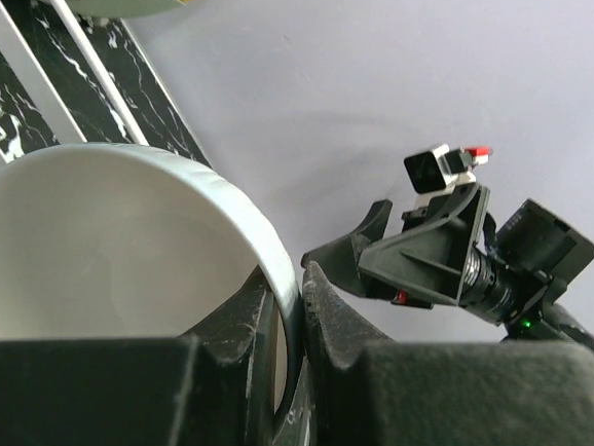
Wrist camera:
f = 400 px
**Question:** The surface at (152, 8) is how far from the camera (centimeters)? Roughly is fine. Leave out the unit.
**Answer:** 37

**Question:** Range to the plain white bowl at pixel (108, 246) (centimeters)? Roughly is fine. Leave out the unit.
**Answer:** 12

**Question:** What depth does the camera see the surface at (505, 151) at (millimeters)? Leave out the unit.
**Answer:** 523

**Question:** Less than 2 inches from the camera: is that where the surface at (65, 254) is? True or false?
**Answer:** false

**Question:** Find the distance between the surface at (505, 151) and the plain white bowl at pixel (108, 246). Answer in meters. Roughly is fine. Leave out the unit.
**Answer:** 0.53

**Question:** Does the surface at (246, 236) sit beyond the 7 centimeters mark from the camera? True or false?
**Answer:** true

